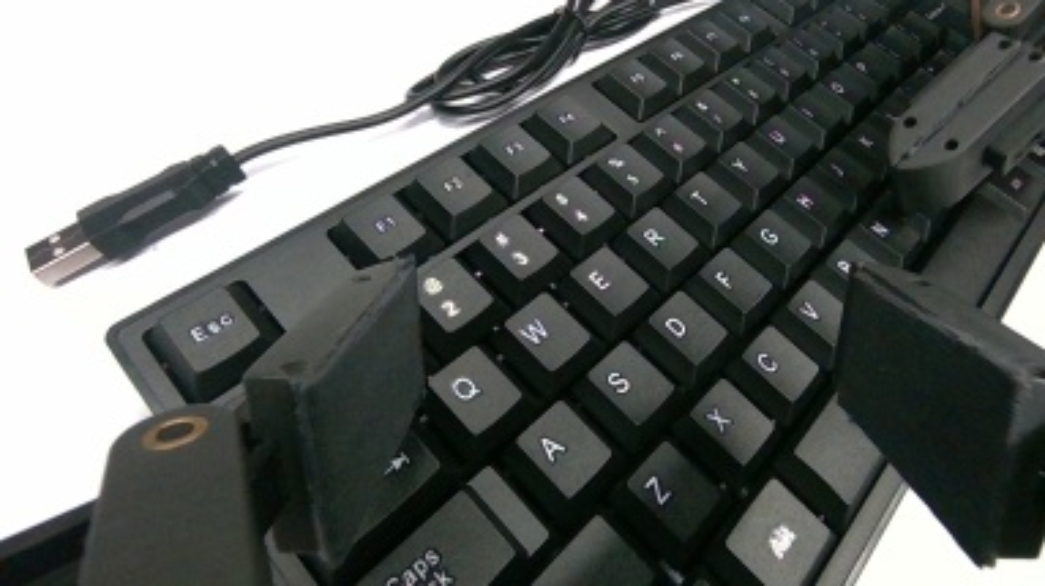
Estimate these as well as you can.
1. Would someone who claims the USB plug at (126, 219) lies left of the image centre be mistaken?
no
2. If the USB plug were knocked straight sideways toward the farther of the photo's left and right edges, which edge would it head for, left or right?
right
